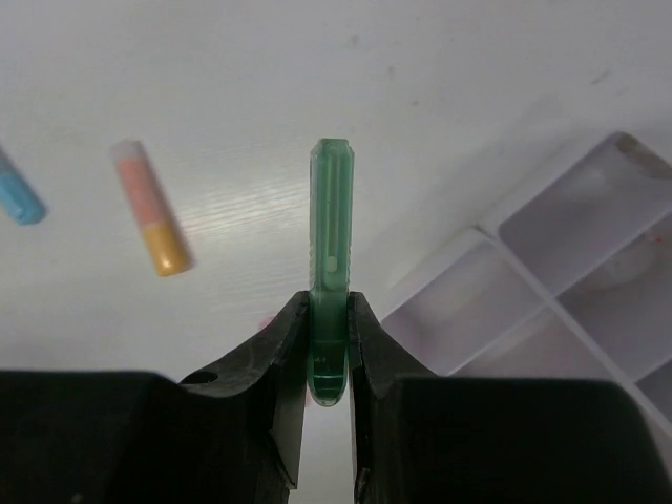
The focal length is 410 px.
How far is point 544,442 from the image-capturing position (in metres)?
0.03

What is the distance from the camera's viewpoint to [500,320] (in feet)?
0.83

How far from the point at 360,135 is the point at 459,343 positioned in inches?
6.71

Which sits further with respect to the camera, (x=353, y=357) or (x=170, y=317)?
(x=170, y=317)

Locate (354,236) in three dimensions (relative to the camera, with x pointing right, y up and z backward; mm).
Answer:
(7, 10, -331)

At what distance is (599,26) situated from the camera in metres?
0.28

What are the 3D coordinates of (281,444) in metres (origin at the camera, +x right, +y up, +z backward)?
(-0.012, -0.037, -0.078)

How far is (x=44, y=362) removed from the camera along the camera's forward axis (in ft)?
1.29

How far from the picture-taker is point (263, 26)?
1.043 feet

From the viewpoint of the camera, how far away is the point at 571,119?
11.63 inches

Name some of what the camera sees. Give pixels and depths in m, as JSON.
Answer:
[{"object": "green marker", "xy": [332, 226], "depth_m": 0.123}]

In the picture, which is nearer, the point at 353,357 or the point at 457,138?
the point at 353,357

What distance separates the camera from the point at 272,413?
2.75 inches

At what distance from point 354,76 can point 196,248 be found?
7.54 inches

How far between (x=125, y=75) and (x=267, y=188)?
0.15m

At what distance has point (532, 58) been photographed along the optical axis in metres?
0.29

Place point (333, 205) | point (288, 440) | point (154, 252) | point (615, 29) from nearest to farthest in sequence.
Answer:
point (288, 440)
point (333, 205)
point (615, 29)
point (154, 252)

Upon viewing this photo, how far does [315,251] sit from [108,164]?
309 mm
